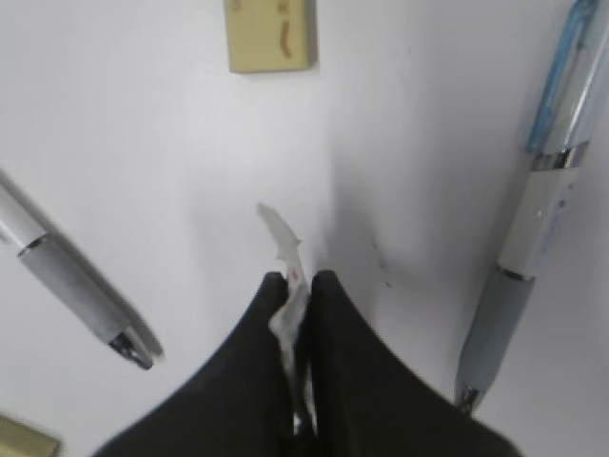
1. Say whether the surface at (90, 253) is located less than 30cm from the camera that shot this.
Yes.
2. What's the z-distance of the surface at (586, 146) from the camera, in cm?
It's about 12.7cm away.
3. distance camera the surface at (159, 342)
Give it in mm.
That's 159mm.
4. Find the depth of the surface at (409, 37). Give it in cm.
About 12.9cm from the camera.
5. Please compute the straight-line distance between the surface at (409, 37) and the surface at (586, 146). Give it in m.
I'd say 0.056m.
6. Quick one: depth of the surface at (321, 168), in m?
Somewhere near 0.140m.
